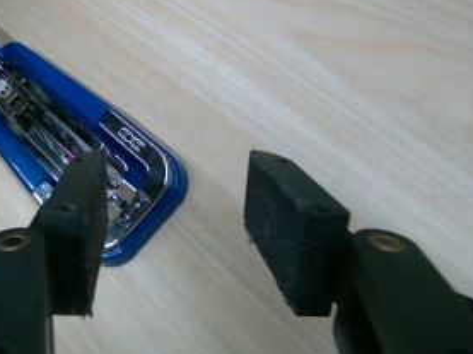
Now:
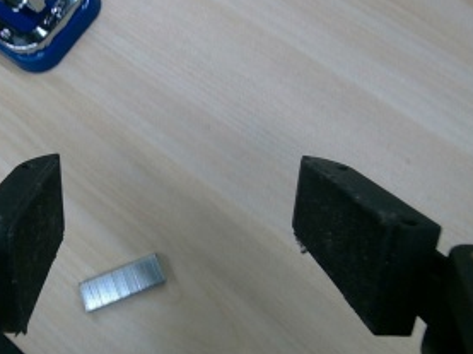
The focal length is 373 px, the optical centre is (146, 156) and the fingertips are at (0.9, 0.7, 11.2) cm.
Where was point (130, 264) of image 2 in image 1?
out of view
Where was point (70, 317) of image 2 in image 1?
out of view
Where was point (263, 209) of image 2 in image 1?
out of view
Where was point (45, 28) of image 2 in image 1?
[127, 222]
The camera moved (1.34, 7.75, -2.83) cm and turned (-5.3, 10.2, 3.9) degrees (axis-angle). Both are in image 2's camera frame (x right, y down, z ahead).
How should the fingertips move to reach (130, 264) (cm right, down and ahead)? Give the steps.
In image 1: out of view, so can't triangulate
Estimated depth: about 16.1 cm
Right of the camera = (x - centre x) * depth / focal length = (130 - 146) * 16.1 / 373 = -0.7 cm
Down from the camera = (y - centre y) * depth / focal length = (264 - 156) * 16.1 / 373 = 4.7 cm
Offset = (right, down, depth) - fingertips = (-0.7, 4.7, 16.1) - (0.9, 0.7, 11.2) = (-1.6, 4.0, 4.9) cm
Between the fingers? no
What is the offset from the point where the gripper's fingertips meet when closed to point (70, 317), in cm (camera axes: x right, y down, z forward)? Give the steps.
In image 1: out of view, so can't triangulate
Estimated depth: about 16.5 cm
Right of the camera = (x - centre x) * depth / focal length = (70 - 146) * 16.5 / 373 = -3.4 cm
Down from the camera = (y - centre y) * depth / focal length = (317 - 156) * 16.5 / 373 = 7.1 cm
Offset = (right, down, depth) - fingertips = (-3.4, 7.1, 16.5) - (0.9, 0.7, 11.2) = (-4.3, 6.4, 5.3) cm
Between the fingers? no
